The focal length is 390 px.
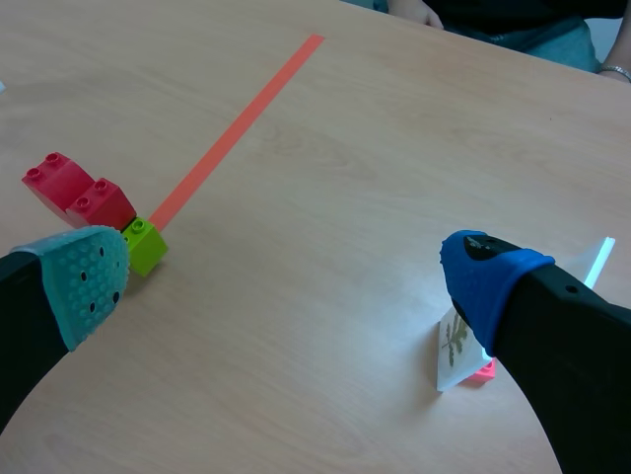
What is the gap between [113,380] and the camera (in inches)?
11.53

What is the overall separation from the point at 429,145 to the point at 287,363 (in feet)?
0.912

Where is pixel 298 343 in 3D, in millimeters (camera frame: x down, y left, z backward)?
(88, 19, -313)

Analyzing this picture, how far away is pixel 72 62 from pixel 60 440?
448 millimetres

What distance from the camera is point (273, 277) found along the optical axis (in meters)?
0.342

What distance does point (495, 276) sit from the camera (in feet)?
0.304

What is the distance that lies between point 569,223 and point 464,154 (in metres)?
0.126

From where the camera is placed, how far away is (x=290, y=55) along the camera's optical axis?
0.505m

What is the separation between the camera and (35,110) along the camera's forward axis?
0.442 meters

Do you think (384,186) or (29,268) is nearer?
(29,268)

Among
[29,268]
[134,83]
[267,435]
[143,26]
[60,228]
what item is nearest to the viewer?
[29,268]

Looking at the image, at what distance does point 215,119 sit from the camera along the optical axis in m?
0.441

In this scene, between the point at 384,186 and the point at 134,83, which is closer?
the point at 384,186

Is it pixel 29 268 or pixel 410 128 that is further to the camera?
pixel 410 128

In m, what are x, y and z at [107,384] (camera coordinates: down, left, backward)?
(0.114, 0.164, -0.292)

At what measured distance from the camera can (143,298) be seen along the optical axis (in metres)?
0.328

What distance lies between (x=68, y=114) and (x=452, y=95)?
0.456 meters

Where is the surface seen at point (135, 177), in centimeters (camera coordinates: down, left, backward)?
(-5.9, 19.2, -39.5)

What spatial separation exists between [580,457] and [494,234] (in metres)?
0.326

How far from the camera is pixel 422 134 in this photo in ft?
1.435

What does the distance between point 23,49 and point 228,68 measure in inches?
10.81

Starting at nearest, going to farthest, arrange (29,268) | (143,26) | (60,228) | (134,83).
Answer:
(29,268) → (60,228) → (134,83) → (143,26)

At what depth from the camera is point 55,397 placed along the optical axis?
285 millimetres
